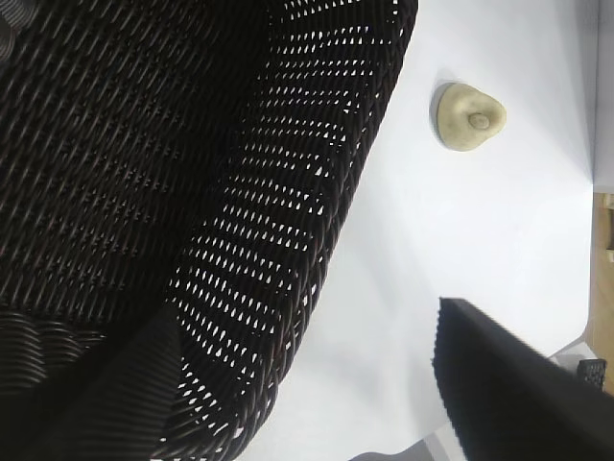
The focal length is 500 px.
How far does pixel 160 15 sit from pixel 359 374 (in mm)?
329

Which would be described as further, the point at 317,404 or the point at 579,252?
the point at 579,252

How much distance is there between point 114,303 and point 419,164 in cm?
29.6

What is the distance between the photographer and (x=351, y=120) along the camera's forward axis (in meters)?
0.28

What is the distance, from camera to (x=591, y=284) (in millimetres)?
722

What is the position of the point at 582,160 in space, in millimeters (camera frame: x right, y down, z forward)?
(355, -74, 658)

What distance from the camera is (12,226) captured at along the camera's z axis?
0.26 meters

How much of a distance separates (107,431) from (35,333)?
200 mm

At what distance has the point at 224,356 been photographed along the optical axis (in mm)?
263

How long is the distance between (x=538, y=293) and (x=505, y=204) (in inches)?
5.83

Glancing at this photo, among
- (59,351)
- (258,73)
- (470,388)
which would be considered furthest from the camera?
(258,73)

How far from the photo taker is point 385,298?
0.46 metres

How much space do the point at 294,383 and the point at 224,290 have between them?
15.5cm

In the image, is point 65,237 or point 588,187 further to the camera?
point 588,187

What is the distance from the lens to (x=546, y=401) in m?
0.07

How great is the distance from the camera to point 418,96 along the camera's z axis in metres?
0.45

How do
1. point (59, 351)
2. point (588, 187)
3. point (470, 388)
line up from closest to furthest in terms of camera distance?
point (470, 388)
point (59, 351)
point (588, 187)

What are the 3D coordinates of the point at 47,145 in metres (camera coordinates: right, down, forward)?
(-0.138, -0.037, 0.259)

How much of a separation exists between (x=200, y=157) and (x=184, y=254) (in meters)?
0.06

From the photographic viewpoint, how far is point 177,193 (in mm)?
304

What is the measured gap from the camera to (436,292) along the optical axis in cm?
50.3

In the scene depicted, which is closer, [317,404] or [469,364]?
[469,364]

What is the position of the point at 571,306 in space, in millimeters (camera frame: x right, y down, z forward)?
(356, 123, 688)
